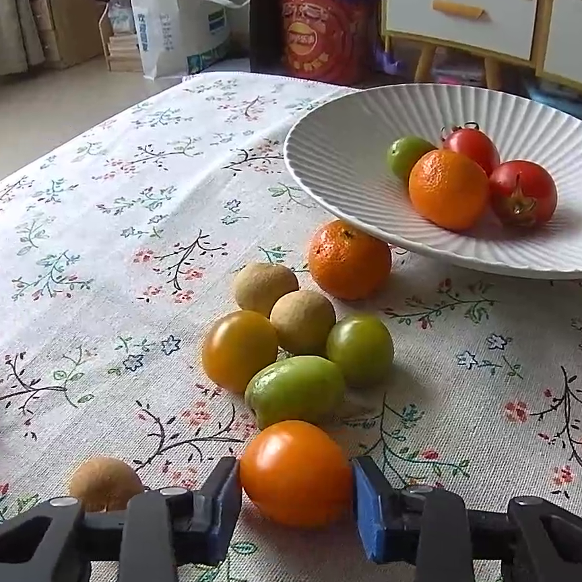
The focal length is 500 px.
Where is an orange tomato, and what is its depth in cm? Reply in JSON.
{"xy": [296, 468], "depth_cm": 12.7}
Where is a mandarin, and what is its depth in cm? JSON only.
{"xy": [448, 188], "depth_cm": 22.3}
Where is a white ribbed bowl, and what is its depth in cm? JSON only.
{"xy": [340, 178], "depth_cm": 24.4}
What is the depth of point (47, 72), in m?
1.765
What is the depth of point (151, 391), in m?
0.199
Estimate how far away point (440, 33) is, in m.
0.958
